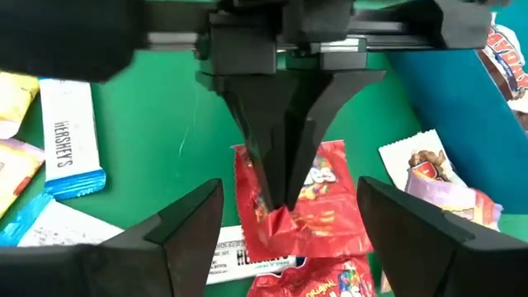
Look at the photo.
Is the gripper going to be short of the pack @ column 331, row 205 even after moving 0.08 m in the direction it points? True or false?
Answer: False
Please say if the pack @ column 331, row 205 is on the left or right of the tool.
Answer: right
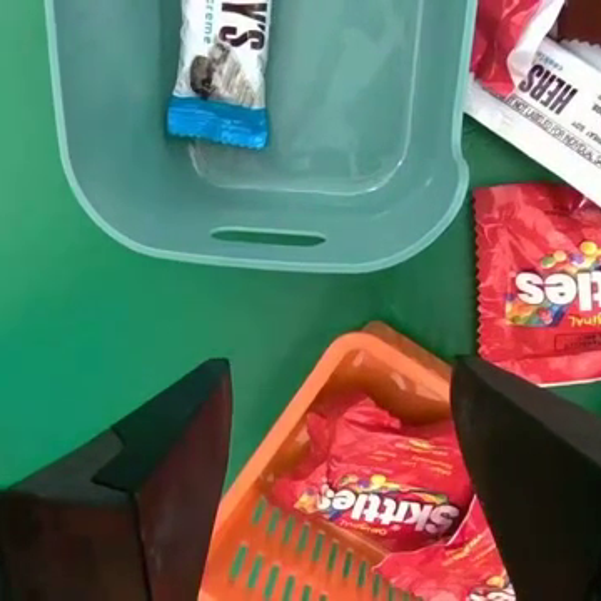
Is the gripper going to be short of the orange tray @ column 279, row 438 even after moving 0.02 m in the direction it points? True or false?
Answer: True
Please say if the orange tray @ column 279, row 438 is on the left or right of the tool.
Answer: left
